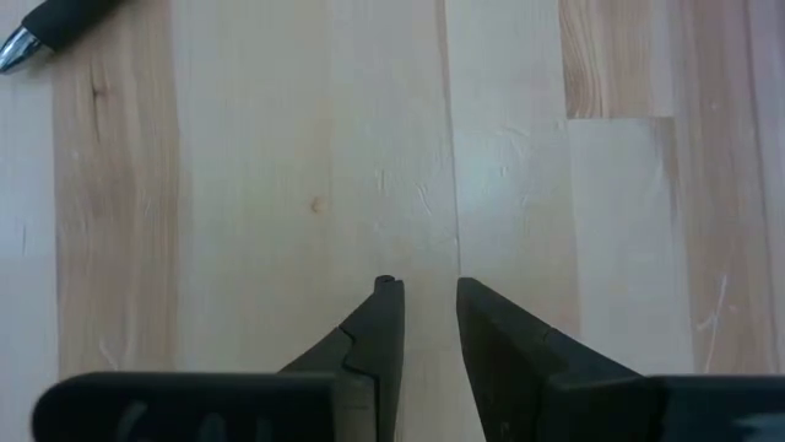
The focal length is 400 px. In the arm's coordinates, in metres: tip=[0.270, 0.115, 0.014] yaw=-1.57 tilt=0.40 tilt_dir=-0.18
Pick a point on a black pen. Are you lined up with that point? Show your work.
Black pen: pixel (44, 36)
Spot straight below the gripper: (418, 279)
Error right in the image ≈ -0.120 m
Error up in the image ≈ 0.077 m
Image right, in the arm's axes = (cos(yaw), sin(yaw)) = (cos(-1.57), sin(-1.57)) = (0.001, -1.000)
Image up, in the arm's axes = (-sin(yaw), cos(yaw)) = (1.000, 0.001)
Move = error right × image right + error up × image up = -0.120 × (0.001, -1.000) + 0.077 × (1.000, 0.001) = (0.077, 0.120) m
New position = tip + move = (0.270, 0.115) + (0.077, 0.120) = (0.347, 0.235) m
Distance to move = √(0.077² + 0.120²) = 0.143 m
Lined up (within 0.02 m)? 0.143 ≥ 0.02, so no
